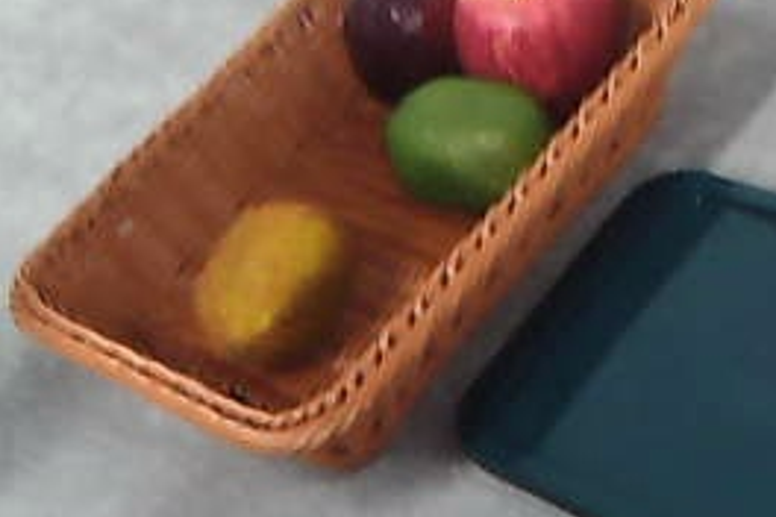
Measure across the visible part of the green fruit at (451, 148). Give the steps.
True span: about 5.7 cm
Endpoints: (414, 191), (506, 85)
Apparent span = sqrt((506 - 414)^2 + (191 - 85)^2) = 140 px
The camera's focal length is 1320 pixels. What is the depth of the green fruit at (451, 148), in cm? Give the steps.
Depth = focal length * true span / apparent span = 1320 * 5.7 / 140 = 53.7 cm
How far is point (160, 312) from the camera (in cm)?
59.1
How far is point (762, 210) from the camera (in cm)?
53.0
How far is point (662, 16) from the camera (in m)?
0.531
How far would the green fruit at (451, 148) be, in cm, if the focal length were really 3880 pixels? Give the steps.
Depth = focal length * true span / apparent span = 3880 * 5.7 / 140 = 158.0 cm
